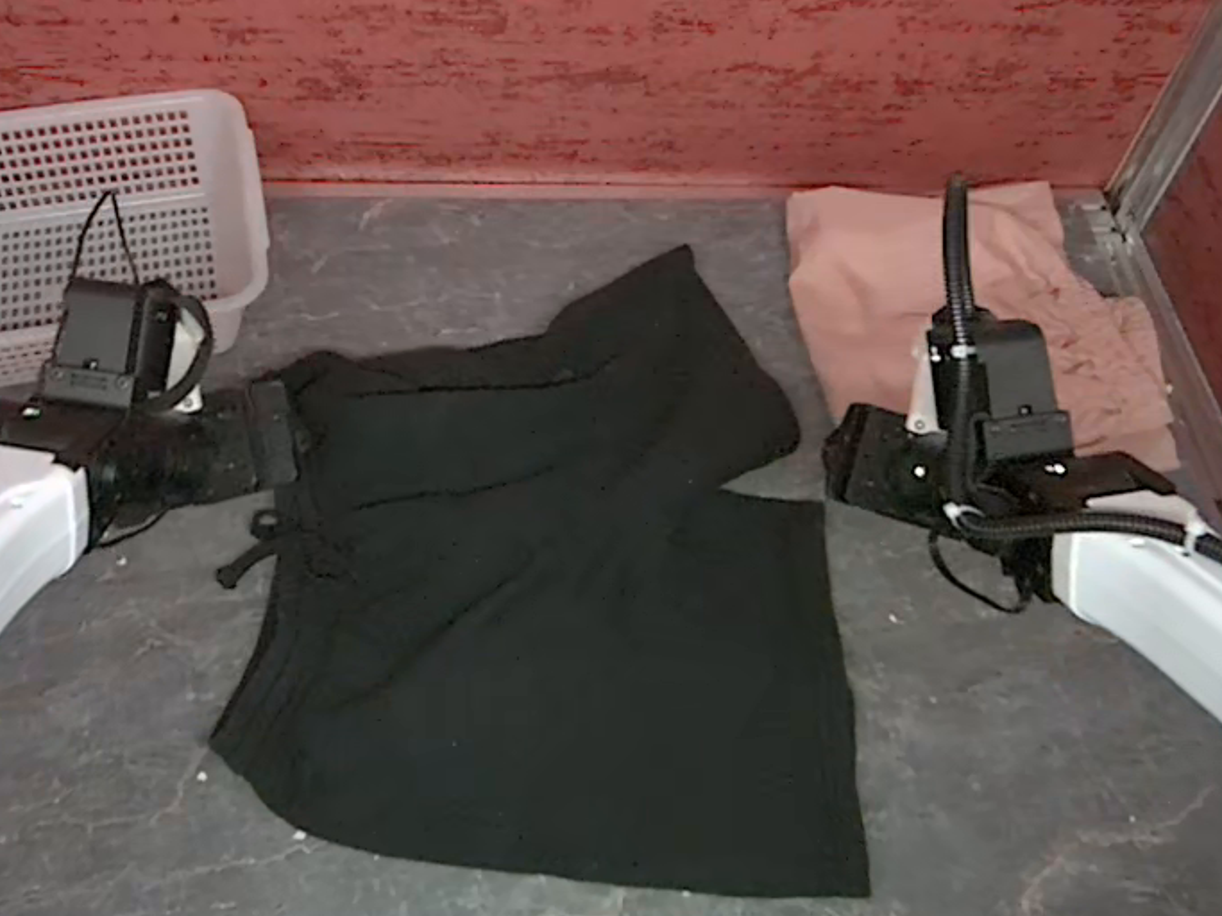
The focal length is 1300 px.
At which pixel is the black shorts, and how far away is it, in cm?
(543, 594), 95.2 cm
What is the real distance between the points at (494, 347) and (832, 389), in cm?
28.6
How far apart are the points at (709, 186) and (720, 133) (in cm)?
7.0
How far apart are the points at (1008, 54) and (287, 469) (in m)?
0.755
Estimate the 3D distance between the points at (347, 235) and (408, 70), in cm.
16.3
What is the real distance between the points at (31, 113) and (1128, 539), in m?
0.944
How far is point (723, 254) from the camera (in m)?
1.197
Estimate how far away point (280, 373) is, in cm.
108.1
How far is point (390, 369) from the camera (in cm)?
108.7
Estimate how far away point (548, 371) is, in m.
1.073
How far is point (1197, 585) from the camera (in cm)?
56.2
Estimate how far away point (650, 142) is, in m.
1.229
